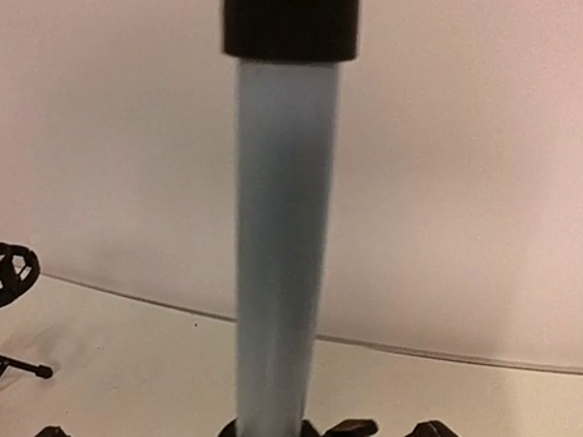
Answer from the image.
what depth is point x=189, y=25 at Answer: roughly 49.8 centimetres
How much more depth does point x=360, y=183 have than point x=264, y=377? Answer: roughly 44.1 centimetres
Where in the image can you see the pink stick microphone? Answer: not in this picture
